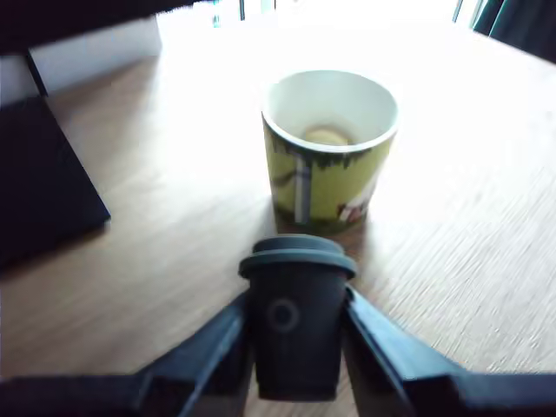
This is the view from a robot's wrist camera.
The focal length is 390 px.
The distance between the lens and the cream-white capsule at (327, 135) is 11.3 in.
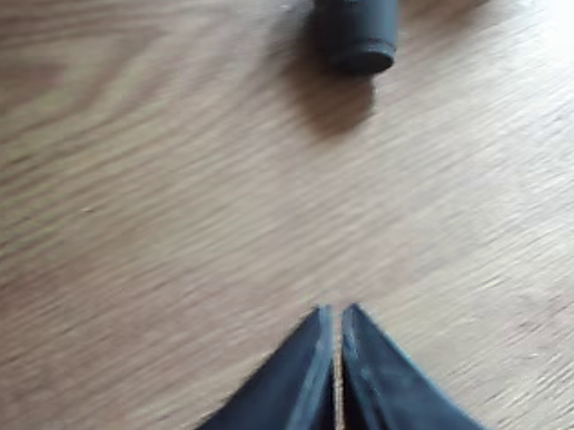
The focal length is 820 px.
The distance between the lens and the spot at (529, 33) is 11.8 in.
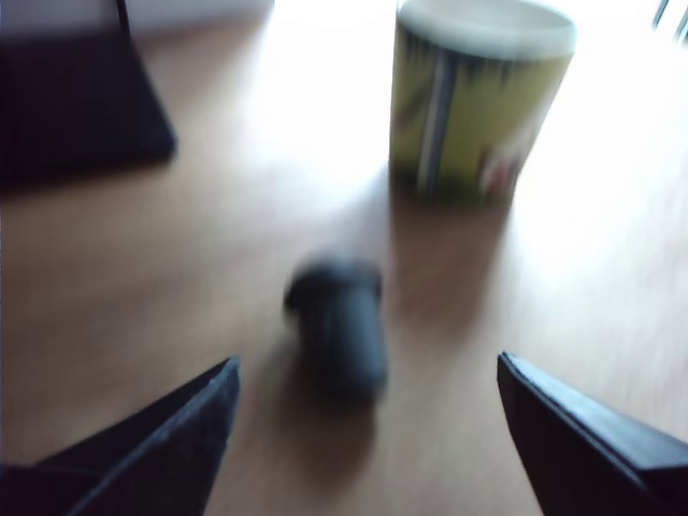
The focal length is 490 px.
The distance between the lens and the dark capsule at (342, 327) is 6.6 in.
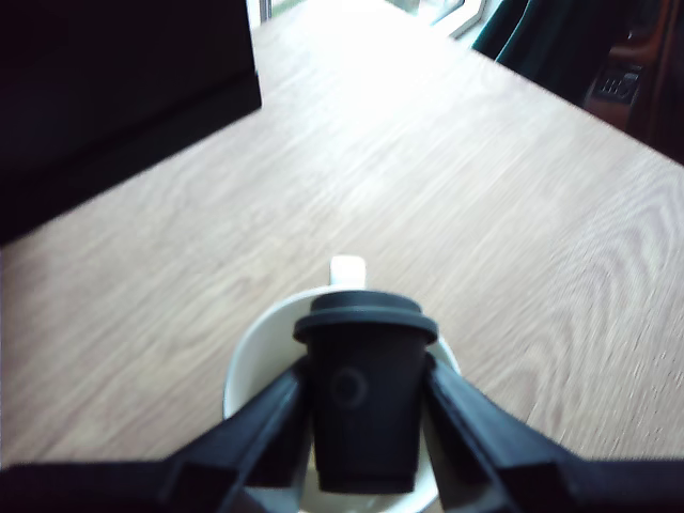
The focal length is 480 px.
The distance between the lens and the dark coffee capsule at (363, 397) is 4.1 in.
